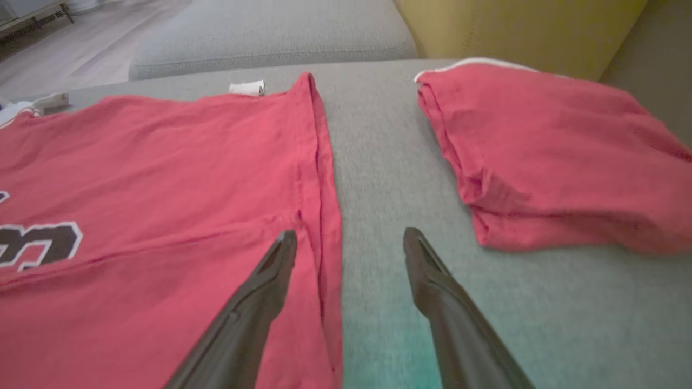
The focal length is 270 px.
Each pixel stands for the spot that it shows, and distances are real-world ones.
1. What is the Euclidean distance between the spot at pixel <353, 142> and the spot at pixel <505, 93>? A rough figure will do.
107 millimetres
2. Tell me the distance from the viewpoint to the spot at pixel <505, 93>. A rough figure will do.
175 millimetres
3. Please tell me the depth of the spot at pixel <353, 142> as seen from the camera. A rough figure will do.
200 millimetres
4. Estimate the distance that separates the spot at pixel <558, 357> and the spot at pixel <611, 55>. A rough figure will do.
596 millimetres
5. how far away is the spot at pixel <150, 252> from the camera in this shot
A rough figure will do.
134 millimetres
